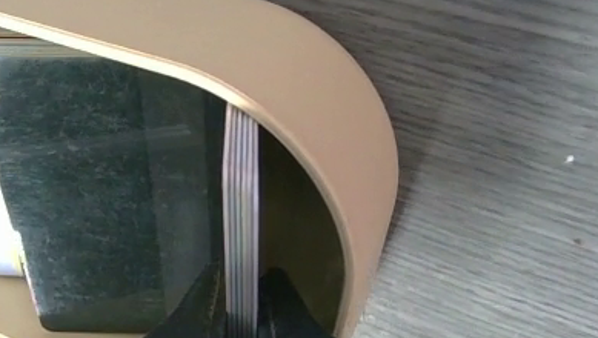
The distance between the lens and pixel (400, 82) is 143 mm.
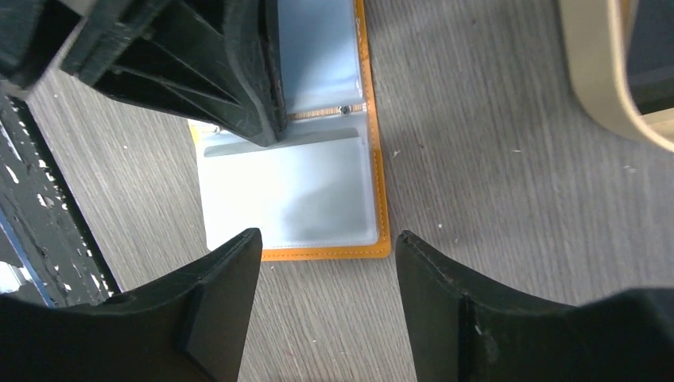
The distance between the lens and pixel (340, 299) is 207 mm.
